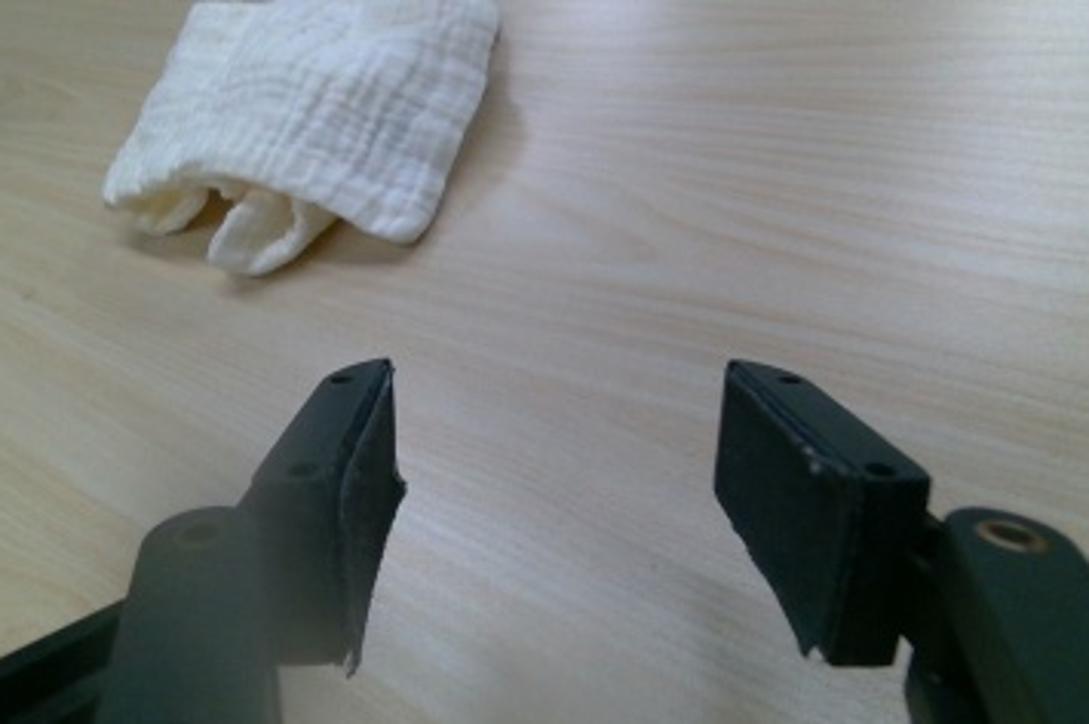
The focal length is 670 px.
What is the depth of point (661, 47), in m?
0.261
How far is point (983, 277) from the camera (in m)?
0.164
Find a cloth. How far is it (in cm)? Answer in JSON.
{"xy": [308, 111], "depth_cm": 21.2}
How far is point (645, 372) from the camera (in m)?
0.166
